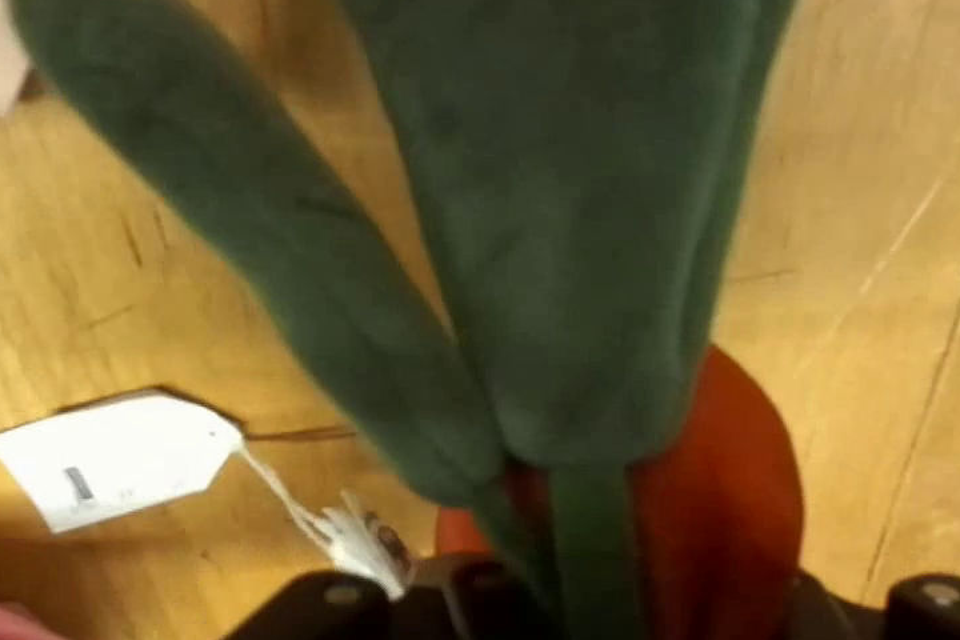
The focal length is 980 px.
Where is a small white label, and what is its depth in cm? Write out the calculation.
Pixel: (111, 458)
Opposite edges: (21, 485), (231, 424)
Apparent size = √((231 − 21)² + (485 − 424)²) = 219 px
Physical size ≈ 5.2 cm
Distance from the camera = focal length × physical size / apparent size = 980 × 5.2 / 219 = 23.3 cm
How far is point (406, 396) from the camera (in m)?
0.129
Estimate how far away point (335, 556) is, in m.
0.257
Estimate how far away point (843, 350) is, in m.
0.244
